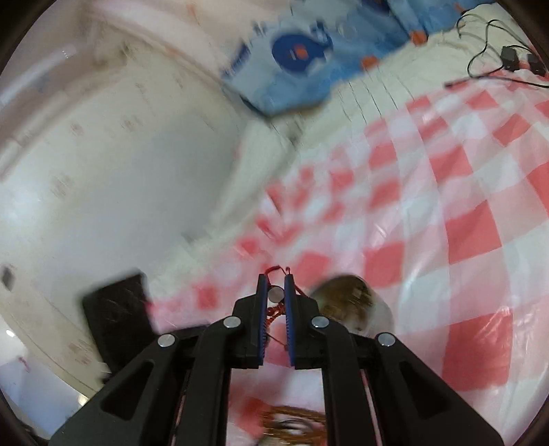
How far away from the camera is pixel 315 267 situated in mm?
293

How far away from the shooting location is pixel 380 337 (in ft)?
0.210

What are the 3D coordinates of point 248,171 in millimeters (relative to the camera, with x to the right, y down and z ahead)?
(-94, -185, 748)

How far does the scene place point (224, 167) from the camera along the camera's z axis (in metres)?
1.166

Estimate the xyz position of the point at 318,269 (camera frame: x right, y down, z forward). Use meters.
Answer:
(0.063, 0.066, 0.291)

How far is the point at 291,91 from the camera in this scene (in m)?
0.797

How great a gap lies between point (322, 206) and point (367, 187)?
11.0cm

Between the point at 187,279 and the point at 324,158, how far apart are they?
50.5 cm

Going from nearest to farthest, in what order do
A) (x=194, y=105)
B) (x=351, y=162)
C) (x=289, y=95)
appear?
(x=351, y=162) → (x=289, y=95) → (x=194, y=105)

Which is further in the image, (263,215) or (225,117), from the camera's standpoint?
(225,117)

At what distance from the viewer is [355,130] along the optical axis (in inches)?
21.07

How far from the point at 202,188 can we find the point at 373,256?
995 millimetres

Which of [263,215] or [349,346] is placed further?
[263,215]

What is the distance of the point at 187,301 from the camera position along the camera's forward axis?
463 millimetres

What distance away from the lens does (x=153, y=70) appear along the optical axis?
979 millimetres

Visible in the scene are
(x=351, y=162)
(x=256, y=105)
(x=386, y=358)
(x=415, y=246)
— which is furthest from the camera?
(x=256, y=105)

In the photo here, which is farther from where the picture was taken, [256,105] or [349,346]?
[256,105]

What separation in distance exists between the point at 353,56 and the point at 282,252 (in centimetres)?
83.5

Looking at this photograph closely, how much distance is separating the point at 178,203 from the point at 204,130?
49.4 centimetres

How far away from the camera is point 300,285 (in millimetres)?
279

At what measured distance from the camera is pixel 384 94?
457 mm

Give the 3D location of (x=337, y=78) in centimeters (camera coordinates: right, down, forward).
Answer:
(26.4, -61.4, 71.3)

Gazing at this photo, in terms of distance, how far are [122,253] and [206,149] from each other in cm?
72.5
